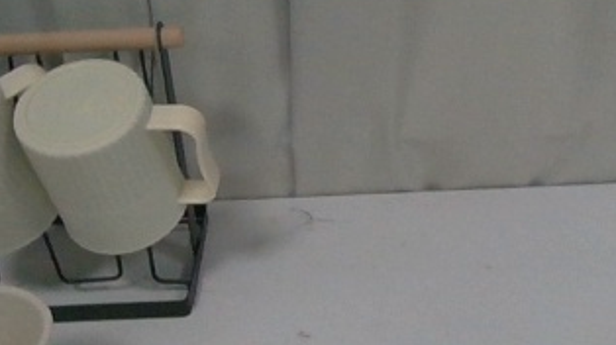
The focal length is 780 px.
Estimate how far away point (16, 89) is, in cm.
45.5
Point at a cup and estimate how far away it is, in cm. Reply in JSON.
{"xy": [91, 130], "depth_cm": 42.8}
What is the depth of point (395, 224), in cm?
62.7
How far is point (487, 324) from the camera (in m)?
0.517
